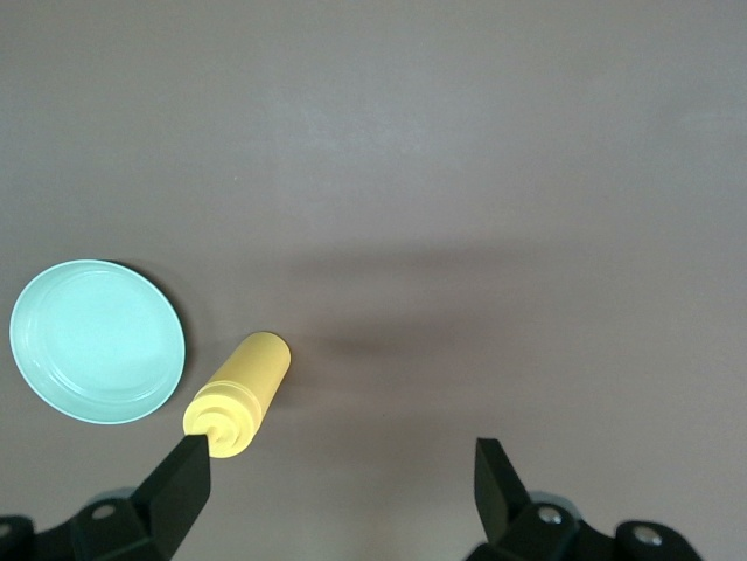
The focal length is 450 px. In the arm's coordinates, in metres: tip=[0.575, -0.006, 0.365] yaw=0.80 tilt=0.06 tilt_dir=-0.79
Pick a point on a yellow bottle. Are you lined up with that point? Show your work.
Yellow bottle: pixel (227, 411)
Where the gripper would land: (364, 277)
Gap right in the image ≈ -0.114 m
Gap up in the image ≈ -0.085 m
Image right, in the arm's axes = (cos(yaw), sin(yaw)) = (cos(0.80), sin(0.80)) = (0.697, 0.717)
Image up, in the arm's axes = (-sin(yaw), cos(yaw)) = (-0.717, 0.697)
Move = gap right × image right + gap up × image up = -0.114 × (0.697, 0.717) + (-0.085) × (-0.717, 0.697) = (-0.019, -0.141) m
New position = tip + move = (0.575, -0.006) + (-0.019, -0.141) = (0.556, -0.147) m
Distance to move = √((-0.019)² + (-0.141)²) = 0.142 m
Lined up (within 0.02 m)? 0.142 ≥ 0.02, so no
